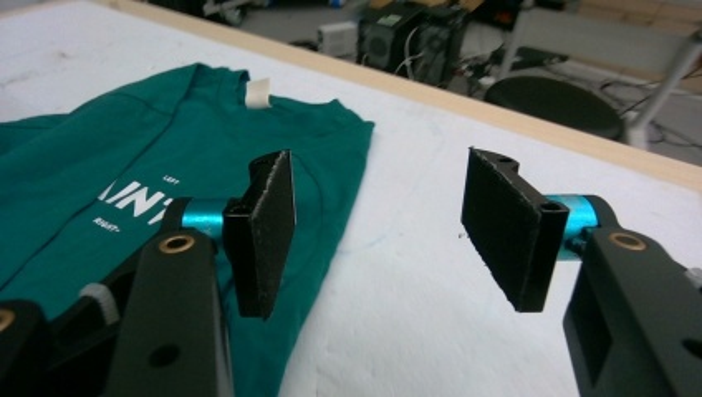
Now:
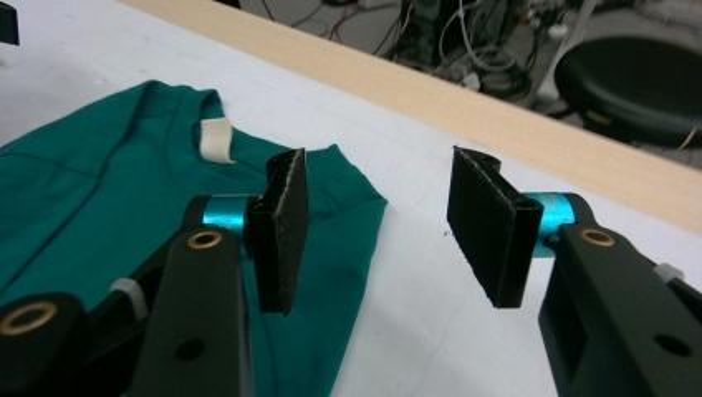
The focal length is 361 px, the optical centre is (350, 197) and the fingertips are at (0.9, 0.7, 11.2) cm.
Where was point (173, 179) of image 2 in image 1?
[227, 117]
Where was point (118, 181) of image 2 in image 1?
[187, 118]
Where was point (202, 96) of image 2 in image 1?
[239, 73]
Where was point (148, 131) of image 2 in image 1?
[201, 93]
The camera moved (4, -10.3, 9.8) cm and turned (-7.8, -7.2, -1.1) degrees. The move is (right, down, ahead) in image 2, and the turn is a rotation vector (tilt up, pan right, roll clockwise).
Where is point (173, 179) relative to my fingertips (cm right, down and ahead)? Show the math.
Same point in image 1: (227, 117)
Lens distortion: small
Without the rotation = (227, 117) rotated by (7.8, 7.2, 1.1) degrees = (274, 65)
Disparity in y = 65 - 179 = -114 px
Pixels from centre = 65 - 197 = -132 px
Depth = (focal length * move down - pixels from centre * move ahead) / disparity = (361 * (-10.3) - (-132) * 9.8) / (-114) = (-3718.3 - (-1293.6)) / (-114) = -2424.7 / (-114) = 21.3 cm
Right of the camera = (x - centre x) * depth / focal length = (173 - 350) * 21.3 / 361 = -10.4 cm
Down from the camera = (y - centre y) * depth / focal length = (179 - 197) * 21.3 / 361 = -1.1 cm
From the fingertips = (right, down, depth) - fingertips = (-10.4, -1.1, 21.3) - (0.9, 0.7, 11.2) = (-11.3, -1.8, 10.1) cm
Would the fingertips close on that exact spot? no
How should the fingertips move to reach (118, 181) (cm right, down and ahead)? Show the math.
Same point in image 1: (187, 118)
Lens distortion: small
Without the rotation = (187, 118) rotated by (7.8, 7.2, 1.1) degrees = (236, 67)
Disparity in x = 236 - 118 = 118 px
Pixels from centre = 236 - 350 = -114 px
Depth = (focal length * move right - pixels from centre * move ahead) / disparity = (361 * 4 - (-114) * 9.8) / 118 = (1444 - (-1117.2)) / 118 = 2561.2 / 118 = 21.7 cm
Right of the camera ≈ -14.1 cm
Down from the camera ≈ -1.0 cm
From the fingertips = (right, down, depth) - fingertips = (-14.1, -1.0, 21.7) - (0.9, 0.7, 11.2) = (-15.0, -1.7, 10.5) cm
Would the fingertips close on that exact spot? no
